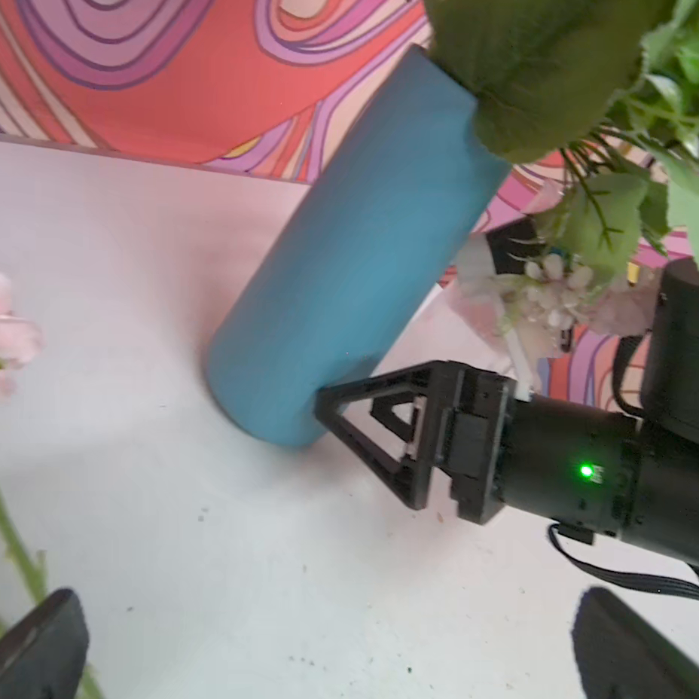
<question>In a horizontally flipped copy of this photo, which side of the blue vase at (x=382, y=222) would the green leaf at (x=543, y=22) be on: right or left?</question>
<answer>left</answer>
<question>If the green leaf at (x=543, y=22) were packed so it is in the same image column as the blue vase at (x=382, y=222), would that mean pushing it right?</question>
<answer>no</answer>
